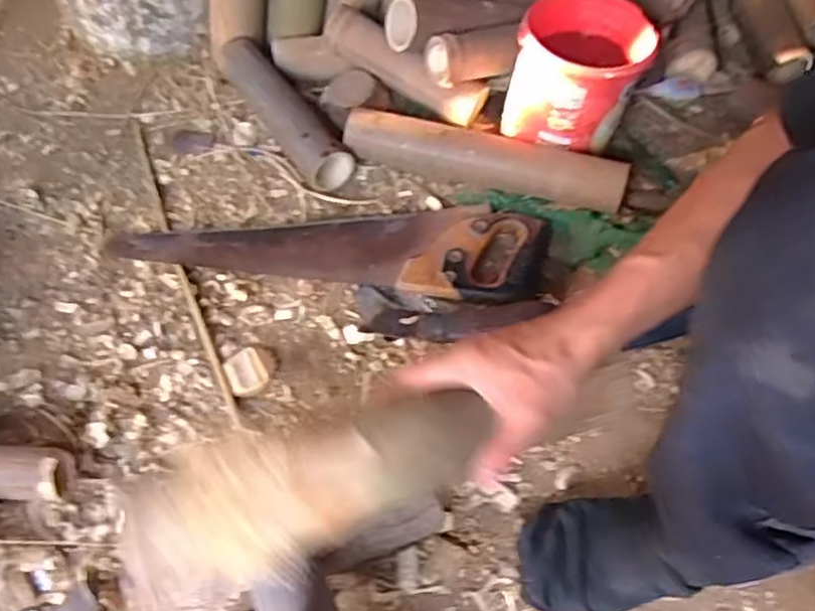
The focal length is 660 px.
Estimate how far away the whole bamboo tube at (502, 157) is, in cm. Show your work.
Edge pixels: (343, 133), (626, 191)
Actual size ≈ 34.6 cm
Apparent size = √((626 - 343)² + (191 - 133)²) = 289 px
Distance from the camera = focal length · actual size / apparent size = 660 · 34.6 / 289 = 79.0 cm
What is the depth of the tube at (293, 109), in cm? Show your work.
Edge pixels: (229, 41), (343, 188)
Actual size ≈ 24.1 cm
Apparent size = √((343 - 229)² + (188 - 41)²) = 186 px
Distance from the camera = focal length · actual size / apparent size = 660 · 24.1 / 186 = 85.5 cm
